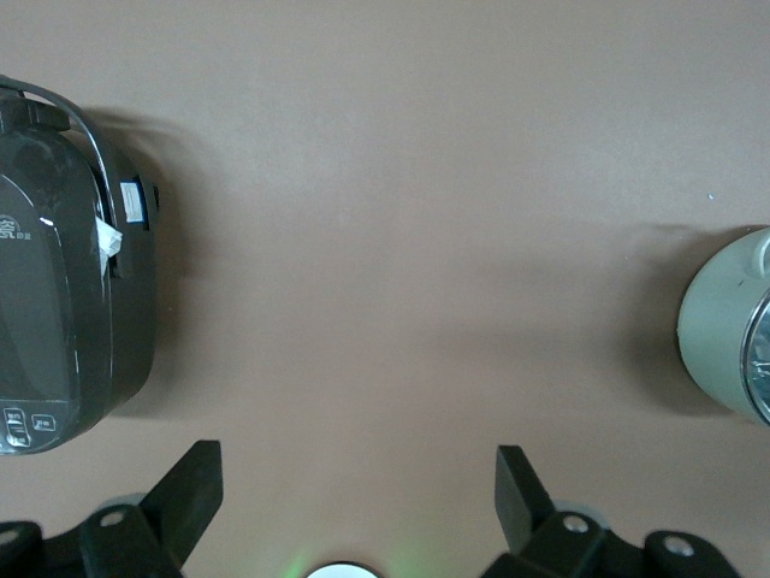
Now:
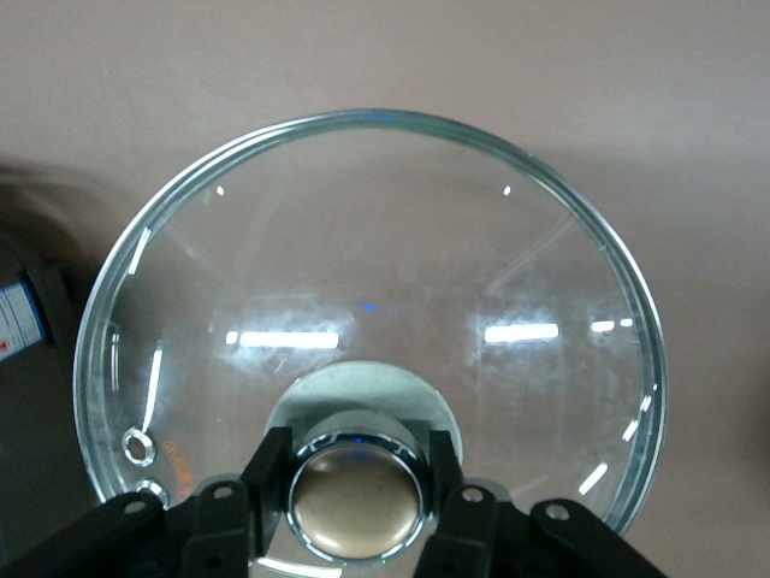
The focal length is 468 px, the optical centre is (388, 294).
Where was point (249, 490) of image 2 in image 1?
on the gripper
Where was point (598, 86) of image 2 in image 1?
[514, 84]
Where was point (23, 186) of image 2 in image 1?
[131, 131]
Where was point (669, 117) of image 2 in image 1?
[560, 106]
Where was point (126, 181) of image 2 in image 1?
[202, 131]
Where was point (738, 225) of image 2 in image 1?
[608, 181]
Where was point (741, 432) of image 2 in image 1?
[621, 334]
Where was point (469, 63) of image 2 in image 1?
[432, 66]
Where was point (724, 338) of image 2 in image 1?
[605, 261]
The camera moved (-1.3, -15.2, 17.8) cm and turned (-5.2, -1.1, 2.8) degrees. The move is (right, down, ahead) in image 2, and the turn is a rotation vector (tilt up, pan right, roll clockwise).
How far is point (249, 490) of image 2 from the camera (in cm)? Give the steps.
In image 1: it moves with the camera, so can't triangulate
Estimated depth ≈ 11.9 cm
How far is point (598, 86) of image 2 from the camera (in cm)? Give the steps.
In image 1: (514, 84)
Lens distortion: small
With the camera's turn undone = (514, 84) rotated by (5.2, 1.1, -2.8) degrees = (518, 23)
Parallax in x = 518 − 598 = -80 px
Pixels from centre = 518 − 388 = 130 px
Depth = (focal length × move right − pixels from centre × move ahead) / parallax = (468 × (-1.3) − 130 × 17.8) / (-80) = (-608.4 − 2314) / (-80) = -2922.4 / (-80) = 36.5 cm
